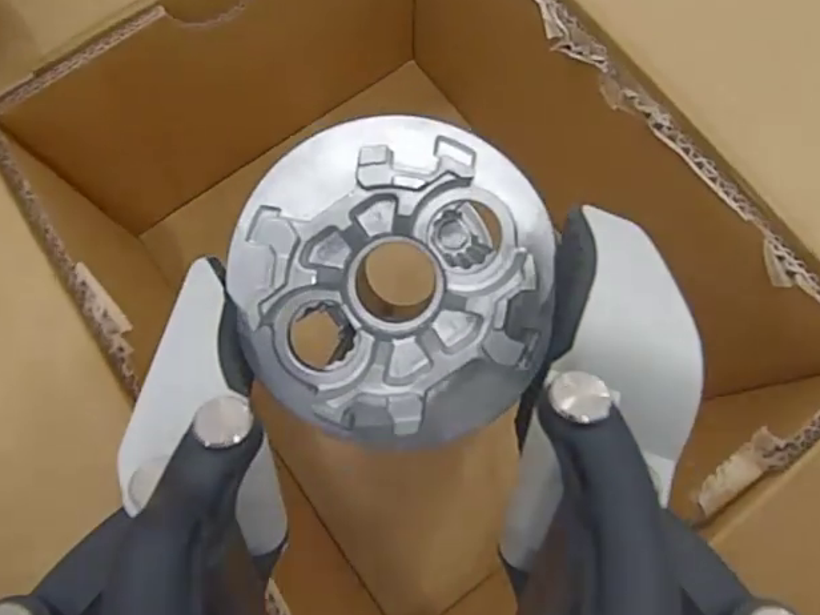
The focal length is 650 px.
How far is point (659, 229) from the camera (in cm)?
30.5
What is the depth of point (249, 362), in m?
0.111
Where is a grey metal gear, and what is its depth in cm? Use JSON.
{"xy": [430, 376], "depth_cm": 10.6}
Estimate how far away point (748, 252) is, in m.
0.259
